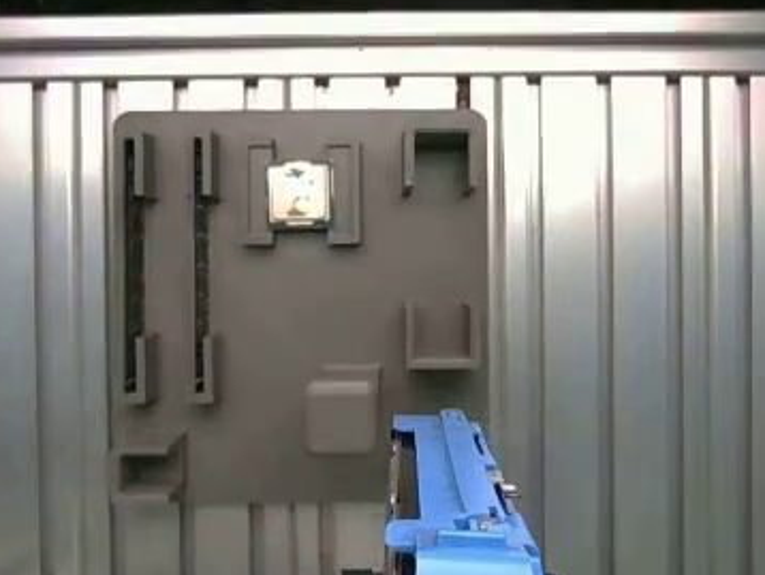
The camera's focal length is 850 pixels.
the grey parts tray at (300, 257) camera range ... 46.8 cm
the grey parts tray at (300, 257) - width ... 20.1 cm
